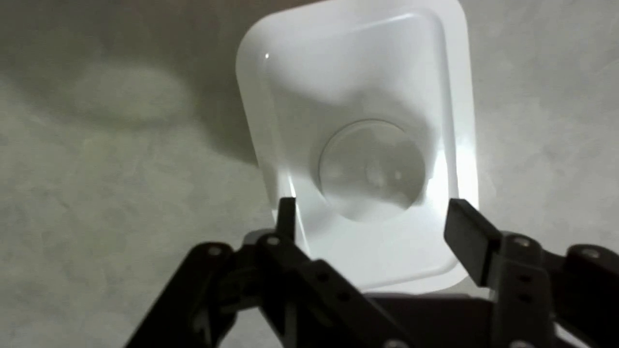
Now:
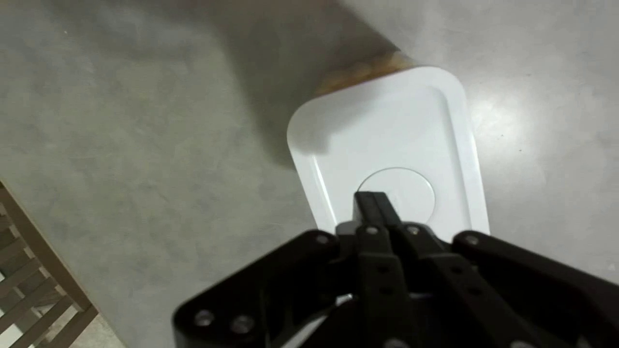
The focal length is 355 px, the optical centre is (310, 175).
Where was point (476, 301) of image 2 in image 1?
on the gripper
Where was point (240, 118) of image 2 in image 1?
[168, 110]
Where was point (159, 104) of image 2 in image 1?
[65, 87]
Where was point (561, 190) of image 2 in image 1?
[511, 203]
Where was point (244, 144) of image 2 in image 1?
[172, 141]
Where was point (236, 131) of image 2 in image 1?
[162, 125]
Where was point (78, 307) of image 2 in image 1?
out of view
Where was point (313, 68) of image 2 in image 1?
hidden
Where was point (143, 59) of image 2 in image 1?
[48, 29]
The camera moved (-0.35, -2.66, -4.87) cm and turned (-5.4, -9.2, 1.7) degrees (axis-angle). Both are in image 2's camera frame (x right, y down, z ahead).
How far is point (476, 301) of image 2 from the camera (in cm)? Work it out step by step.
In image 1: it moves with the camera, so can't triangulate
Depth ≈ 8.4 cm
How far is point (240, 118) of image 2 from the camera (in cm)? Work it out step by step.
In image 1: (168, 110)
Lens distortion: small
With the camera's turn undone = (168, 110) rotated by (5.4, 9.2, -1.7) degrees = (226, 82)
Disparity in y = 82 - 118 = -36 px
Pixels from centre = 82 - 175 = -93 px
Depth = (focal length × move down - pixels from centre × move ahead) / disparity = (355 × (-2.66) - (-93) × (-4.87)) / (-36) = (-944.3 - 452.91) / (-36) = -1397.21 / (-36) = 38.8 cm
